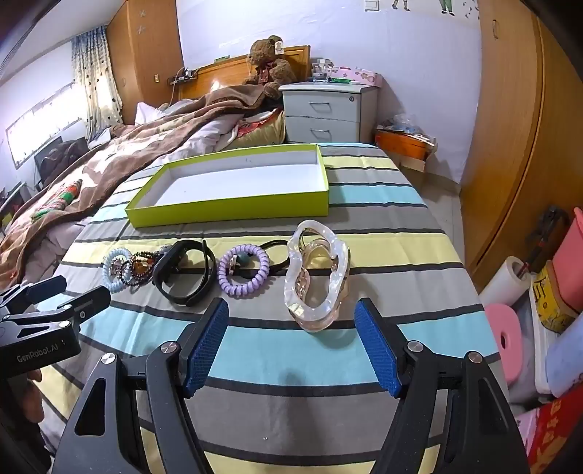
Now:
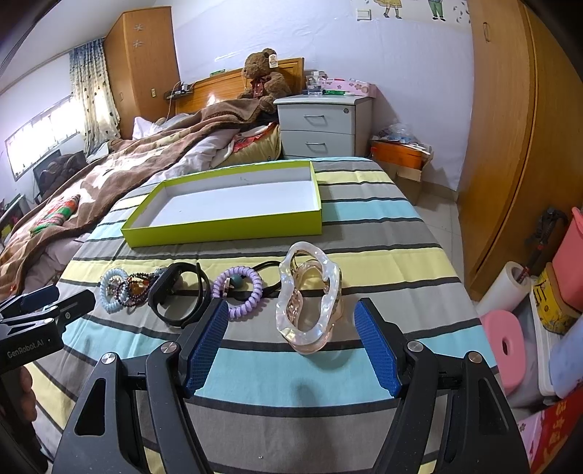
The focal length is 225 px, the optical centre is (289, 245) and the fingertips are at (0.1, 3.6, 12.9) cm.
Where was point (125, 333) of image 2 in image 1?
[128, 312]
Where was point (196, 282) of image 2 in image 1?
[202, 260]
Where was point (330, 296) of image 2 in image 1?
[339, 273]
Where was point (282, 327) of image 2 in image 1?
[291, 302]
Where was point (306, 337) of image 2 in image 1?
[314, 313]
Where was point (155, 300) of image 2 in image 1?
[159, 278]
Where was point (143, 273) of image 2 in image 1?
[147, 252]
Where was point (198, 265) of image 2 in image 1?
[204, 243]
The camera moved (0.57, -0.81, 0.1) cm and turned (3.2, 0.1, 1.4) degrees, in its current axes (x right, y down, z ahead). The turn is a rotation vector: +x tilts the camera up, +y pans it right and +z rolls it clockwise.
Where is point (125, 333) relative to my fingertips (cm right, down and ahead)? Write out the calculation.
In image 1: (128, 312)
Lens distortion: too large to triangulate
Depth: about 17.0 cm
Right of the camera: about -16.7 cm
Down from the camera: about 8.9 cm
Offset = (right, down, depth) - fingertips = (-16.7, 8.9, 17.0) - (0.1, 3.6, 12.9) = (-16.8, 5.3, 4.1) cm
If I closed now, would that point be between the fingertips? no
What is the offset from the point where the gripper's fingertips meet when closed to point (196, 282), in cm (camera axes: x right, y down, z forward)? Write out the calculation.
In image 1: (202, 260)
Lens distortion: small
Without the rotation = (202, 260) rotated by (-3.2, -0.1, -1.4) degrees = (202, 275)
Shift in y = 275 - 282 = -7 px, too small to triangulate
Depth: about 21.7 cm
Right of the camera: about -9.6 cm
Down from the camera: about 3.9 cm
Offset = (right, down, depth) - fingertips = (-9.6, 3.9, 21.7) - (0.1, 3.6, 12.9) = (-9.7, 0.3, 8.8) cm
If I closed now, would that point be between the fingertips? no
